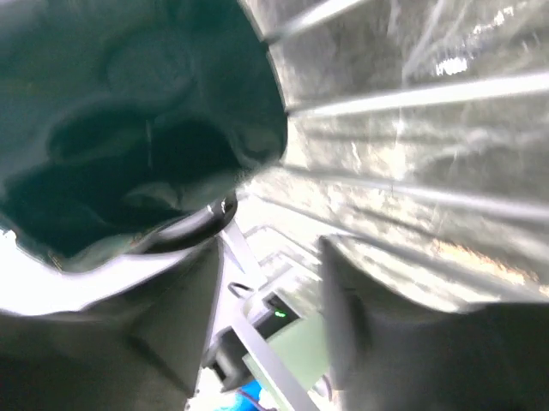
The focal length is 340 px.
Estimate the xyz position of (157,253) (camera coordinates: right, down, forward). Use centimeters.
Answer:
(-6.0, 2.4, 16.3)

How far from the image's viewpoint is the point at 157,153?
0.311 feet

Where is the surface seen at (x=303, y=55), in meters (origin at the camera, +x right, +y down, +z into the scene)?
(0.011, -0.071, 0.159)

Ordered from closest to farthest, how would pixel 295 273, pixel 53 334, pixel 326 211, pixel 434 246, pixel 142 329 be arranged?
pixel 53 334 < pixel 142 329 < pixel 434 246 < pixel 326 211 < pixel 295 273

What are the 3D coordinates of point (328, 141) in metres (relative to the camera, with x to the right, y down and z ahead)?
(0.026, -0.034, 0.184)

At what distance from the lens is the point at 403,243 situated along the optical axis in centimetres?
18.1

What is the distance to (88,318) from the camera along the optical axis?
6.2cm

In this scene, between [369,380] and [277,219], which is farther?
[277,219]

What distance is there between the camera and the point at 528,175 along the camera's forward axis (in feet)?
0.34

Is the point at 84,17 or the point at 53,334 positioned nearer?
the point at 53,334

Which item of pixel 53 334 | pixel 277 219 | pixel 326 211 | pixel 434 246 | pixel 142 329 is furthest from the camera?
pixel 277 219

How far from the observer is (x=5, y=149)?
0.251 ft

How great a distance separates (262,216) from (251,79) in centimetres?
29.5

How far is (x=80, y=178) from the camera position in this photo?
8.6 cm

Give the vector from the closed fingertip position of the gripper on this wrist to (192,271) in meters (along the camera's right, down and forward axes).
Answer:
(-0.022, 0.002, -0.046)

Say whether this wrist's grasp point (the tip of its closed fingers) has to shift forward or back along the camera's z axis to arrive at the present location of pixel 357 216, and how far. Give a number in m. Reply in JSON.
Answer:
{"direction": "forward", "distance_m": 0.057}

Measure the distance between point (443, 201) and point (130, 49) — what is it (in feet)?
0.41

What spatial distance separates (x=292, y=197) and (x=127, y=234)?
182 mm

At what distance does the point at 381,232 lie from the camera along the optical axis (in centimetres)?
19.3

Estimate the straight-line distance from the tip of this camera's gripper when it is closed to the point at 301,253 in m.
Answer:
0.20

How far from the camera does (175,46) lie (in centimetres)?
8.6

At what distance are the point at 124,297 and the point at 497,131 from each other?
11.7 cm

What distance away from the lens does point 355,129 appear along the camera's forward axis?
0.16 m

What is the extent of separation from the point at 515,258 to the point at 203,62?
0.421 feet

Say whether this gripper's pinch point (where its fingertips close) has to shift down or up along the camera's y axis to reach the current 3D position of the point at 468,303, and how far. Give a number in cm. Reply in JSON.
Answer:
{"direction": "down", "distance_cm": 3.0}

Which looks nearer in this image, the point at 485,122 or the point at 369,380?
the point at 369,380
